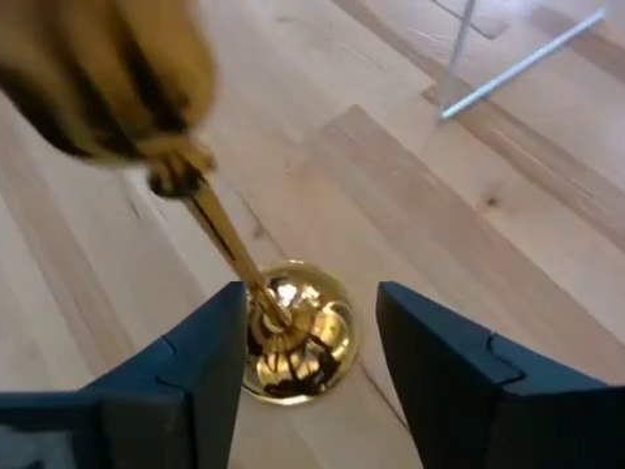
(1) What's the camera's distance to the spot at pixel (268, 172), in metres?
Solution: 0.240 metres
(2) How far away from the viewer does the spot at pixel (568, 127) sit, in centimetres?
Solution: 23.3 centimetres
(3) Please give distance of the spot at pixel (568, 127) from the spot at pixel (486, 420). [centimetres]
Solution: 21.6 centimetres
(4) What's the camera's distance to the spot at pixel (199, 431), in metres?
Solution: 0.063 metres
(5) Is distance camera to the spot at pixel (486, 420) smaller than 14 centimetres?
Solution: Yes
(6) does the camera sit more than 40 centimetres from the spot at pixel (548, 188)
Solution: No
